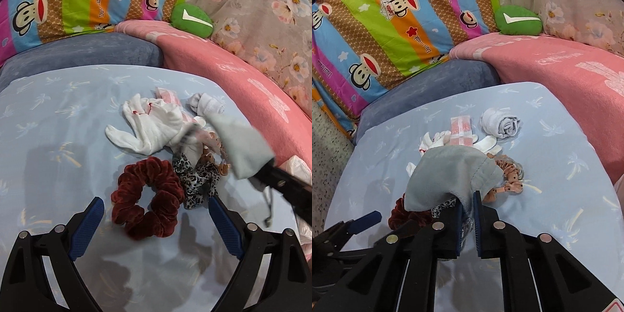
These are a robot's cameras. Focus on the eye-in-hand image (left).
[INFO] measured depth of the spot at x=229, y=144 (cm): 10.3
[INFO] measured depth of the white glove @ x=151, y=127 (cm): 19.1
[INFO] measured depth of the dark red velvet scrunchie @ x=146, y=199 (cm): 15.7
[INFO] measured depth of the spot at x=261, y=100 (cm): 35.4
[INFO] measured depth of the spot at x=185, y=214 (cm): 15.7
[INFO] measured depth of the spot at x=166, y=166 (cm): 15.8
